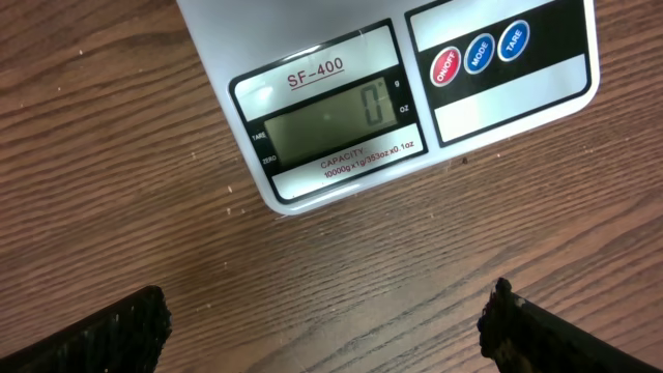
1. How far ahead along the tool axis is the scale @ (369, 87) from the TCP? In centimeters, please. Just the number.
6.9
2. To grab the scale, do I steer left or right?
right
3. wrist cam: the scale above or below the jaws' center line, how far
In centimeters, please.
up by 4.9
